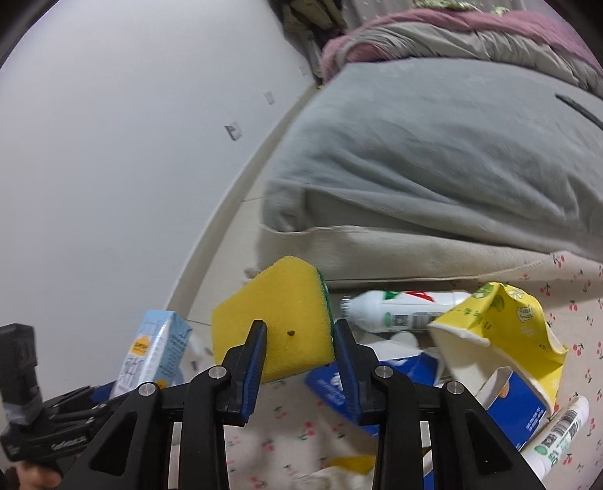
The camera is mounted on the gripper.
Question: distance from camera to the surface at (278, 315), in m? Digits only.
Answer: 0.115

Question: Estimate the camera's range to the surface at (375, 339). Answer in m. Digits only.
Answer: 0.185

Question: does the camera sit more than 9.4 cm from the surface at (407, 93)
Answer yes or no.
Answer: Yes

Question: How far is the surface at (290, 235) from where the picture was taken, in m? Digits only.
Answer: 0.203

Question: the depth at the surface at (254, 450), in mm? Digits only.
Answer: 161

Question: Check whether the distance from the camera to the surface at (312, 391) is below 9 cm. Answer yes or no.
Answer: No

